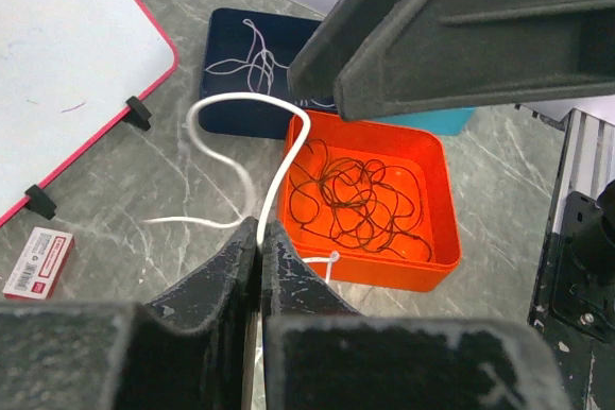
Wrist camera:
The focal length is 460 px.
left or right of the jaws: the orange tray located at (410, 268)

right

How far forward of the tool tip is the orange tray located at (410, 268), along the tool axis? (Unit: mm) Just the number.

132

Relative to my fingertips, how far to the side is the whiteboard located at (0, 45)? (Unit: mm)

275 left

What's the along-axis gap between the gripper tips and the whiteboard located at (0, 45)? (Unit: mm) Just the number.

298

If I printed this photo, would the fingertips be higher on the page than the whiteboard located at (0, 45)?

no

